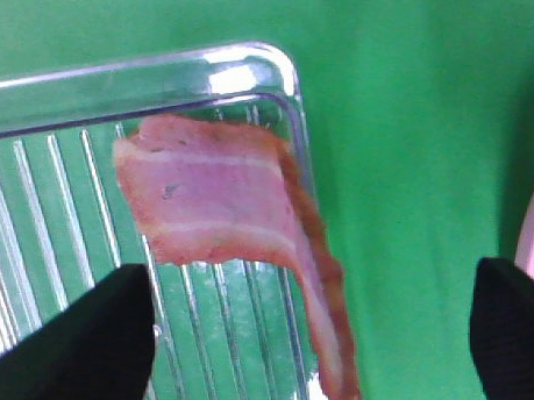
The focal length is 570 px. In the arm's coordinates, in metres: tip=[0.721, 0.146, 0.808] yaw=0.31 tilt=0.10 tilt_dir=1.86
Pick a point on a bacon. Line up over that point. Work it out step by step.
Bacon: at (220, 207)
Spot straight below the gripper: (306, 210)
Offset right in the image: about -0.029 m
Offset up in the image: about -0.004 m
Image right, in the arm's axes = (cos(yaw), sin(yaw)) = (cos(0.31), sin(0.31)) = (0.952, 0.305)
Image up, in the arm's axes = (-sin(yaw), cos(yaw)) = (-0.305, 0.952)
Move = offset right * image right + offset up * image up = -0.029 * (0.952, 0.305) + (-0.004) * (-0.305, 0.952) = (-0.026, -0.013) m
Target = tip + move = (0.721, 0.146) + (-0.026, -0.013) = (0.695, 0.133) m
Distance to move = sqrt((-0.026)^2 + (-0.013)^2) = 0.029 m
Lined up to begin with (within 0.02 m)? 0.029 >= 0.02, so no
